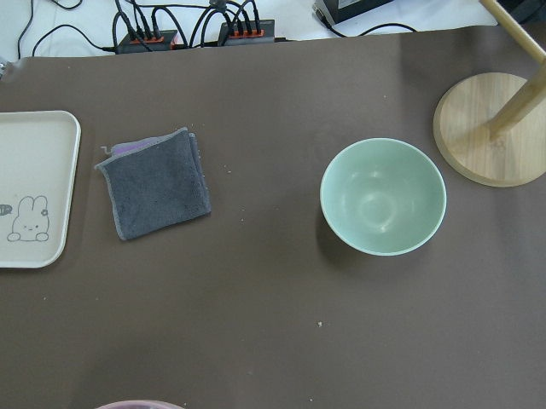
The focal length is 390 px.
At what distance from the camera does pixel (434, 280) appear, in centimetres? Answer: 45.7
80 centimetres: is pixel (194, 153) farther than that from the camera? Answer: No.
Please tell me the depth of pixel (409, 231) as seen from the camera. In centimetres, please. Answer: 44.5
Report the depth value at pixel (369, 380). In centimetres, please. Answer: 43.9
